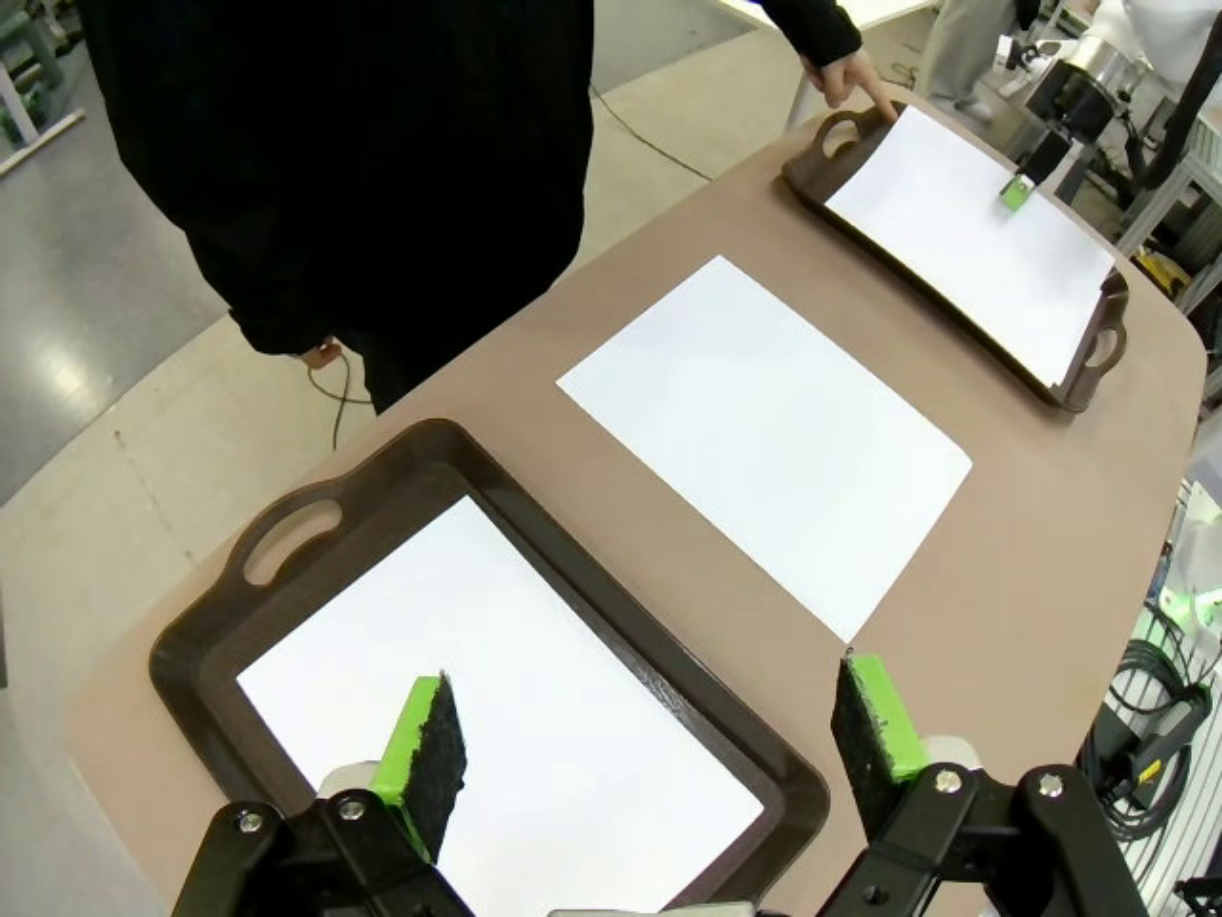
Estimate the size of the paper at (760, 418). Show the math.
True size ≈ 29.5 cm
Endpoints: (644, 315), (912, 554)
Size in pixels = sqrt((912 - 644)^2 + (554 - 315)^2) = 359 px
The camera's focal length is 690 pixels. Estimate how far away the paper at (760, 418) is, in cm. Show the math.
Depth = focal length * true size / size in pixels = 690 * 29.5 / 359 = 56.7 cm
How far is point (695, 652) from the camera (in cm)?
45.9
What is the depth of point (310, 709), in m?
0.41
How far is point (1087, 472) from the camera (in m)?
0.56
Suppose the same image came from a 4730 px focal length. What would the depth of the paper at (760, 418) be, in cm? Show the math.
Depth = focal length * true size / size in pixels = 4730 * 29.5 / 359 = 388.7 cm
